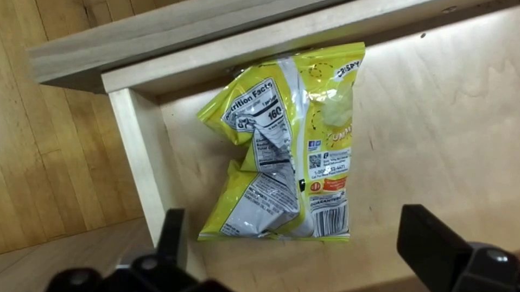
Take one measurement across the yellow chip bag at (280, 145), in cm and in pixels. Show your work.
Real span ≈ 12.3 cm
Edges: (280, 237), (281, 58)
Apparent span = sqrt((281 - 280)^2 + (237 - 58)^2) = 179 px
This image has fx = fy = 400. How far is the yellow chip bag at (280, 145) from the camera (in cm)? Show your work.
Distance = focal length * real span / apparent span = 400 * 12.3 / 179 = 27.5 cm
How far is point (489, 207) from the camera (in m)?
0.323
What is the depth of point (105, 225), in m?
1.080
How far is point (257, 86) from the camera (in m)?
0.257
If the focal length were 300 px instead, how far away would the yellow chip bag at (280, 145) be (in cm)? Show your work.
Distance = focal length * real span / apparent span = 300 * 12.3 / 179 = 20.6 cm
